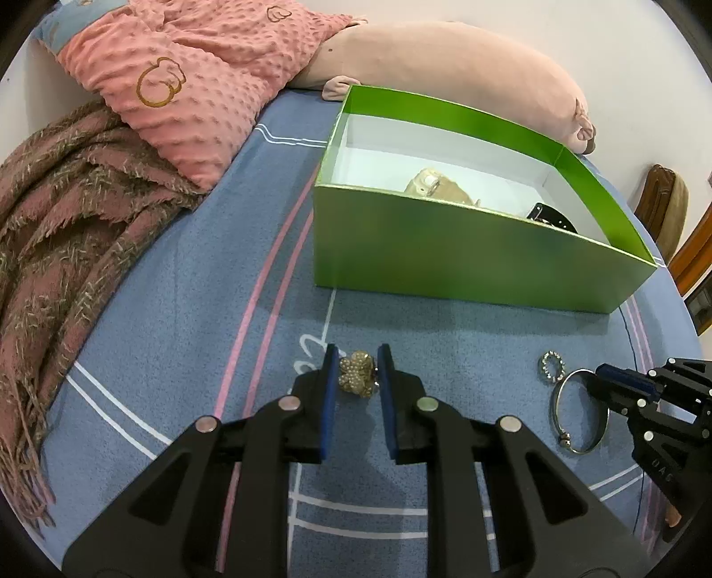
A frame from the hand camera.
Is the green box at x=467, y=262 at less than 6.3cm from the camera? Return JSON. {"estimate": false}
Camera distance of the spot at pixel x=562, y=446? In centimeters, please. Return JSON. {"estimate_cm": 11.1}
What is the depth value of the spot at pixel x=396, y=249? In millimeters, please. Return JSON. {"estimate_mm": 135}
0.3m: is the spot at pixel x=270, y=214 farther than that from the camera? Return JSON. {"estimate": false}
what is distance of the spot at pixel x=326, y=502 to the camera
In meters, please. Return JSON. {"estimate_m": 0.095}
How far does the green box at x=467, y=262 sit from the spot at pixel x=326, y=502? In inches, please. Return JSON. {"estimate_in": 5.5}
